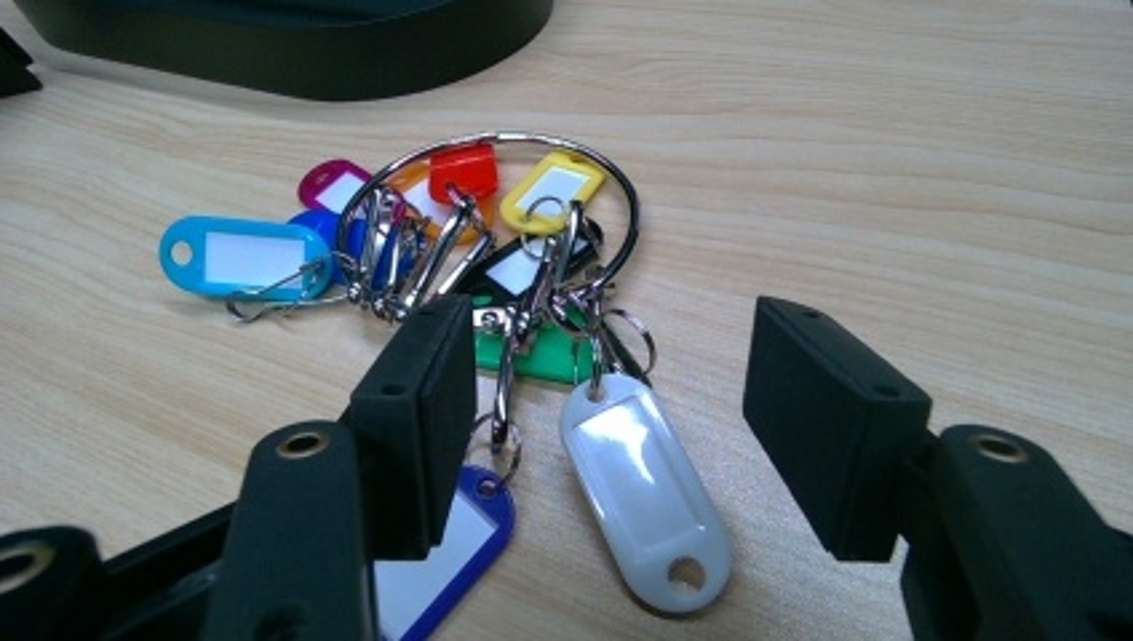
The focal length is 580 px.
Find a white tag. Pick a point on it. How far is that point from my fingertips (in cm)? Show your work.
Where the fingertips would meet: pixel (611, 354), depth ~ 11.2 cm
White tag: pixel (656, 511), depth ~ 11.4 cm
Forward = object depth - fingertip depth = 11.4 - 11.2 = 0.2 cm
Right of the fingertips ~ 0.9 cm
Down from the fingertips ~ 3.1 cm
Total distance = sqrt(forward**2 + right**2 + down**2) = sqrt(0.2**2 + 0.9**2 + 3.1**2) = 3.2 cm
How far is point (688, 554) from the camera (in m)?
0.110
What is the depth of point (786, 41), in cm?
23.6
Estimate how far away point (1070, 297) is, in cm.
14.8
